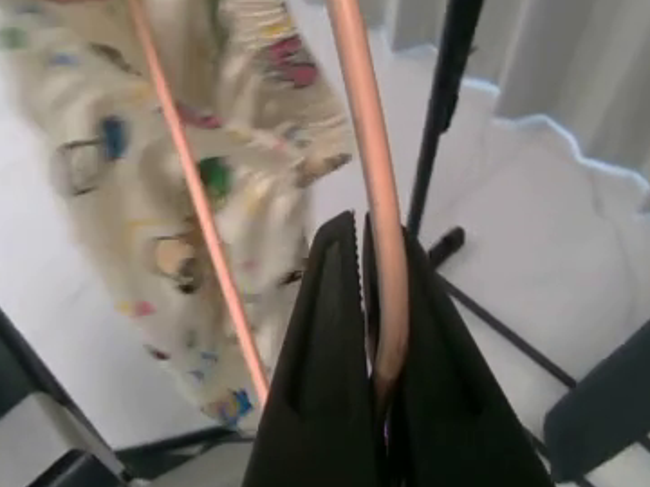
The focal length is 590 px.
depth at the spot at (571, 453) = 75.9 cm
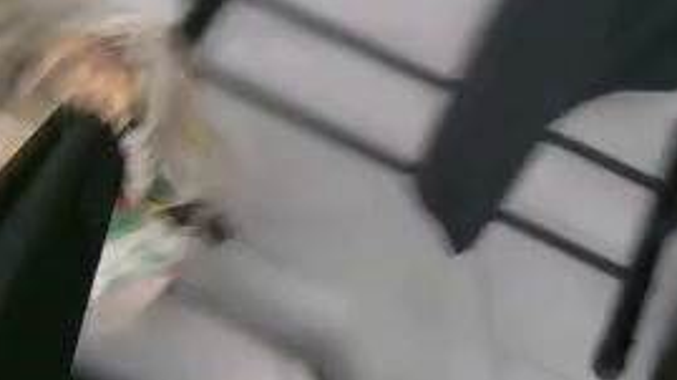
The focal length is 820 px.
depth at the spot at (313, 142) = 113.6 cm
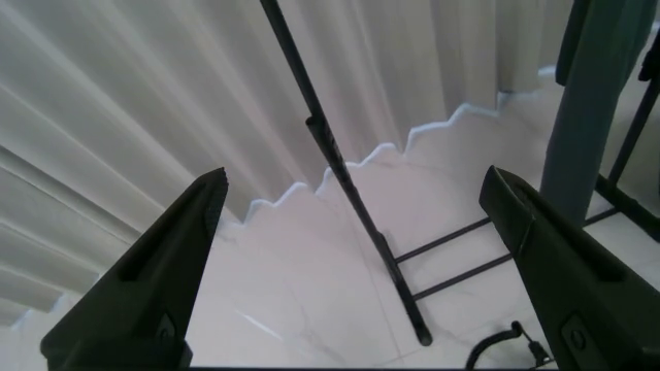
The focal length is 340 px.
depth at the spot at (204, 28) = 98.0 cm
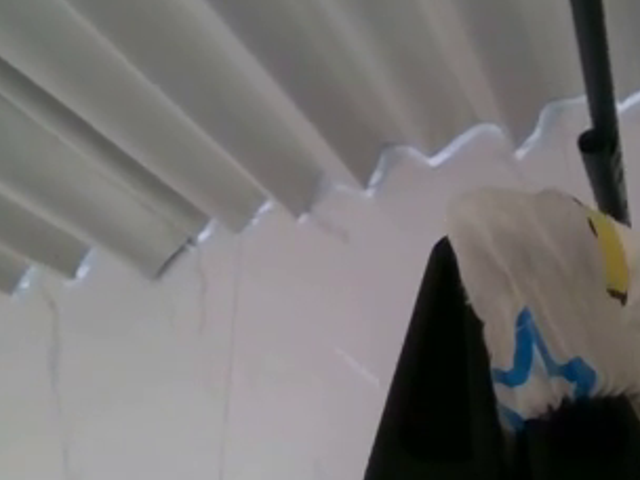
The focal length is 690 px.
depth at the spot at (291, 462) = 134.5 cm
